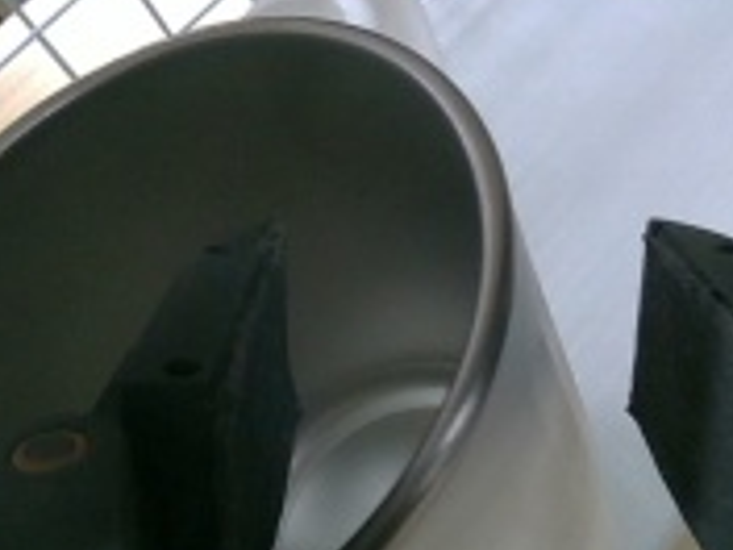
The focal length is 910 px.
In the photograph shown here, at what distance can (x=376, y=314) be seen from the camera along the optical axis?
0.17 metres

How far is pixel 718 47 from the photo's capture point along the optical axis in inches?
8.67

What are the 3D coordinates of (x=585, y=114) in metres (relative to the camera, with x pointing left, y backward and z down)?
(-0.055, -0.225, -0.040)

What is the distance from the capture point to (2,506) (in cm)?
6.4

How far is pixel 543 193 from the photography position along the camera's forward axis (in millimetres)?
218

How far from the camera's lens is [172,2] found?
1.115 feet

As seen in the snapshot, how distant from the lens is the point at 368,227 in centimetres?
15.7

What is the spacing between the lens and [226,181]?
6.19 inches

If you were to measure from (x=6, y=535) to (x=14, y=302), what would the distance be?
8.8cm

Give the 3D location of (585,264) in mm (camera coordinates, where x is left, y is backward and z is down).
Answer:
(-50, -204, -3)

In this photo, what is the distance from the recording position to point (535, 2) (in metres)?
0.25

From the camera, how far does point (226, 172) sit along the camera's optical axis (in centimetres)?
15.6

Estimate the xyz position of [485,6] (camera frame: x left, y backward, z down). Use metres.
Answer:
(-0.035, -0.258, -0.078)
